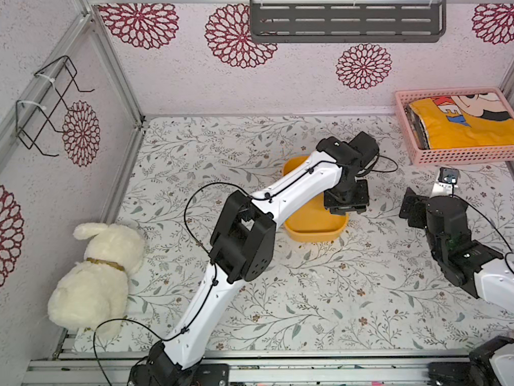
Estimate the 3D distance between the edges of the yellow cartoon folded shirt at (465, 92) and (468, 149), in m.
0.221
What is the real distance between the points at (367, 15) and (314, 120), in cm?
39.5
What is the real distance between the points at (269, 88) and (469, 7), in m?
0.612
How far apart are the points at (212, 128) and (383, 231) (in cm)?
62.2
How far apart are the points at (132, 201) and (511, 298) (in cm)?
91.6
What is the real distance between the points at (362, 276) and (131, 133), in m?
0.883
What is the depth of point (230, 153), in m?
1.146
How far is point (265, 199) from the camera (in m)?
0.603
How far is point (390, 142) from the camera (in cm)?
118.0
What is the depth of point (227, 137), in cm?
119.5
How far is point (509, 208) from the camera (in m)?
1.026
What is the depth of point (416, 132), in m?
1.174
